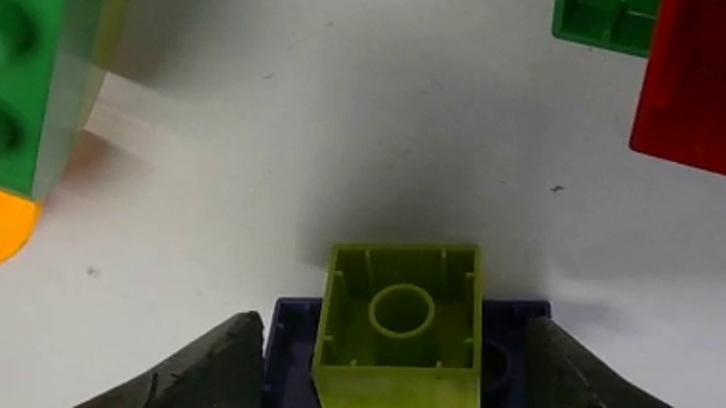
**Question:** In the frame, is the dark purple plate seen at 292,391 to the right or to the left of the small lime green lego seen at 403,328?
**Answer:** Left

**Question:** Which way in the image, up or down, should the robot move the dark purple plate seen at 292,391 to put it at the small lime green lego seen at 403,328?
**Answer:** Up

